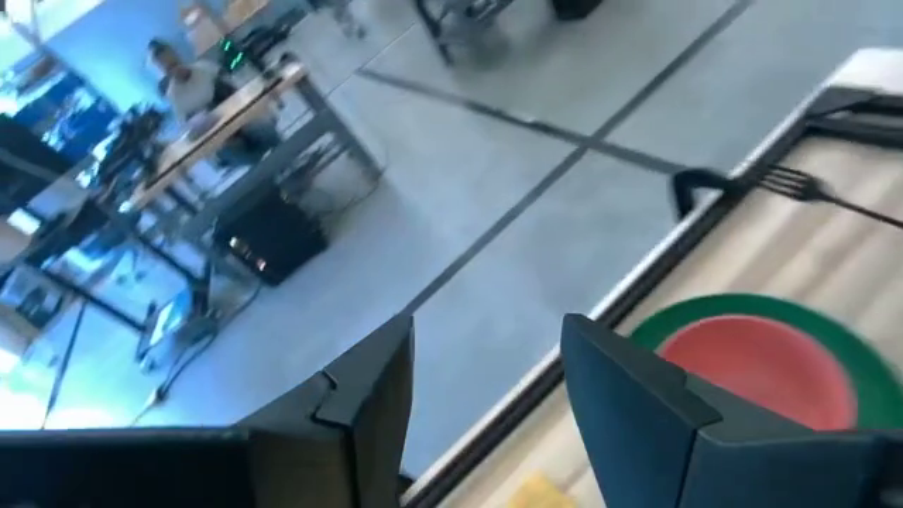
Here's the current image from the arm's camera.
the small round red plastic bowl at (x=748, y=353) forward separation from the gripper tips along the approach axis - 28 centimetres
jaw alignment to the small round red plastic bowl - right 27 centimetres, then down 18 centimetres
